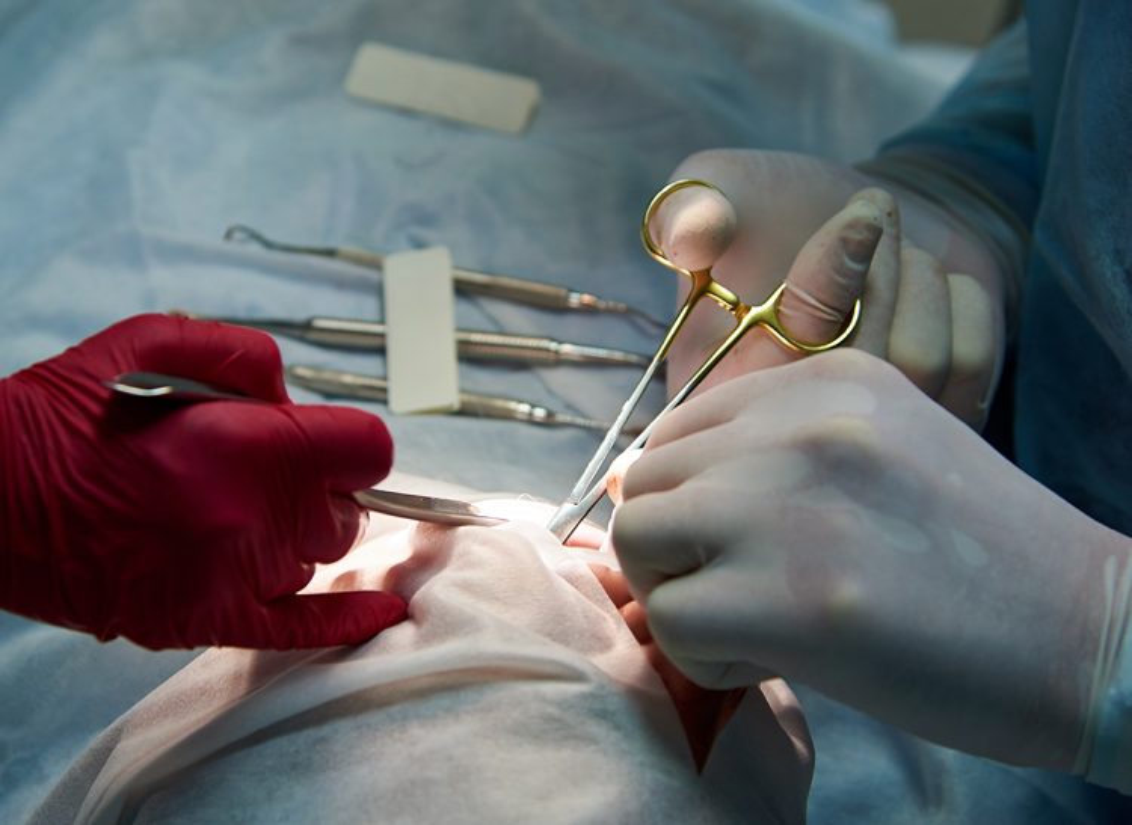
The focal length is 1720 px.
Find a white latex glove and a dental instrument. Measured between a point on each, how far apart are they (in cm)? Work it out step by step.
White latex glove: at (903, 287), depth ~ 52.3 cm
Dental instrument: at (465, 341), depth ~ 60.2 cm
Offset across the image ~ 13.9 cm
Depth offset = 60.2 - 52.3 = 7.9 cm
Distance = sqrt(offset across the image**2 + depth offset**2) = sqrt(13.9**2 + 7.9**2) = 16.0 cm
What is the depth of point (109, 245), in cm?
62.1
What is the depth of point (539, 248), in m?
0.644
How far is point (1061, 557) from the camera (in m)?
0.444
